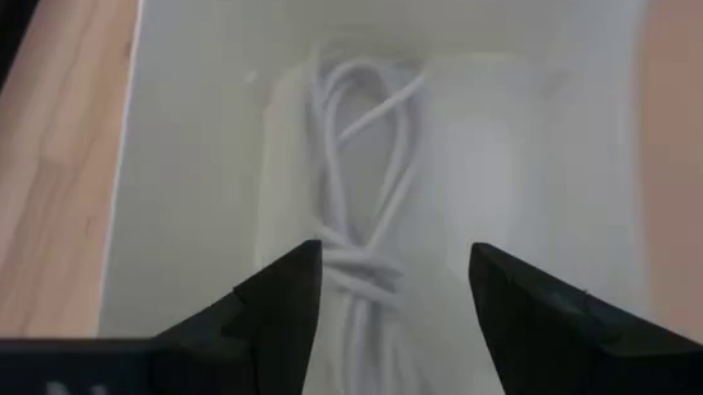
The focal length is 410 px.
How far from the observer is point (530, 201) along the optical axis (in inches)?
6.39

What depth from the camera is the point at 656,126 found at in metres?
0.161

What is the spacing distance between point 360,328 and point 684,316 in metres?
0.120

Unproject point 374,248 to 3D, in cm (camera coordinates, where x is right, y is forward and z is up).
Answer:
(0.9, 16.6, -2.0)

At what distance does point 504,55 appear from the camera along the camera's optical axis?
17.8cm

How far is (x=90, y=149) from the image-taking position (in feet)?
0.670

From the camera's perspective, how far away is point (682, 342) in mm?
59

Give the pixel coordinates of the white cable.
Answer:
(364,202)

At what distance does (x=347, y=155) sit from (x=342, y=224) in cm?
3.0

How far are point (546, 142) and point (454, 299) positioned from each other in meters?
0.074

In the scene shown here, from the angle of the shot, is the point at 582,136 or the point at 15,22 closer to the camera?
the point at 582,136

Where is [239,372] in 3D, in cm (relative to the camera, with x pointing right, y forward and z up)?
(-1.4, 5.4, -2.3)

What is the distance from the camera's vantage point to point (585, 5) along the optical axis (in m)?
0.176

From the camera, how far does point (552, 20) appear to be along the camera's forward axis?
0.175 metres

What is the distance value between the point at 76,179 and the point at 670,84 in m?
0.270

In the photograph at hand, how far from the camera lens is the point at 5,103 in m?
0.219

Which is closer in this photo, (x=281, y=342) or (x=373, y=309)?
(x=281, y=342)

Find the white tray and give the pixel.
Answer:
[200,140]

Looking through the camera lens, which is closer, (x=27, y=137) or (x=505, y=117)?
(x=505, y=117)
